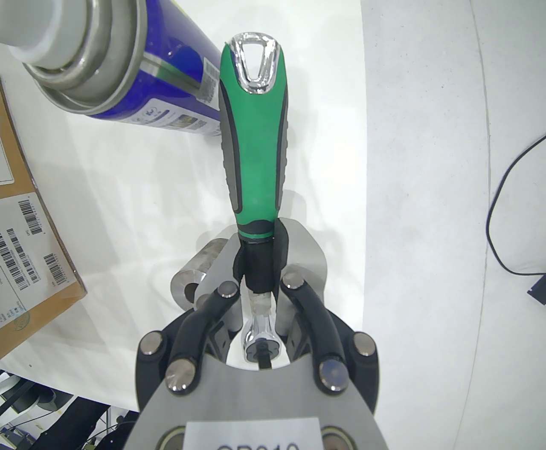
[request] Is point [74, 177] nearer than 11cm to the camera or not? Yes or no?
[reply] no
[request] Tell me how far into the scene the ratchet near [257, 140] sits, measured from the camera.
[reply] 8.2cm
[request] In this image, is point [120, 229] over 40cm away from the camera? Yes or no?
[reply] no
